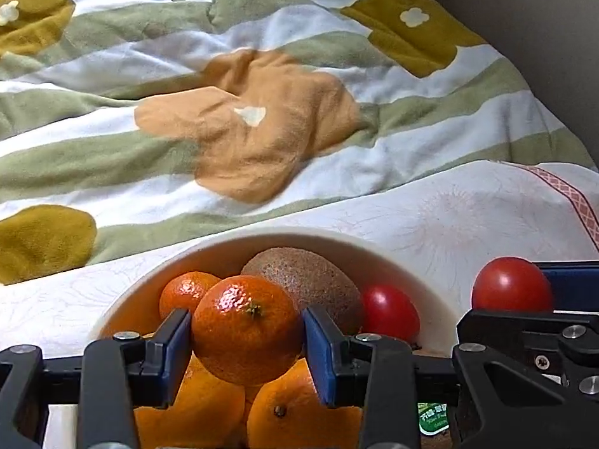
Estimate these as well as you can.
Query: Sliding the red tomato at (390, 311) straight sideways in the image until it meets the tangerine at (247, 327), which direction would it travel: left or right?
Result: Left.
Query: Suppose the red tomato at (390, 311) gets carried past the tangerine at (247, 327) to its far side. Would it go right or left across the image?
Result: Left.
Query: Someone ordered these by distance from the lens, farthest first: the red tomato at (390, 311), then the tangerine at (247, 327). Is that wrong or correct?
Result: Correct.
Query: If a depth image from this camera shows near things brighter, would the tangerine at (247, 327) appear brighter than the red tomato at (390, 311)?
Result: Yes.
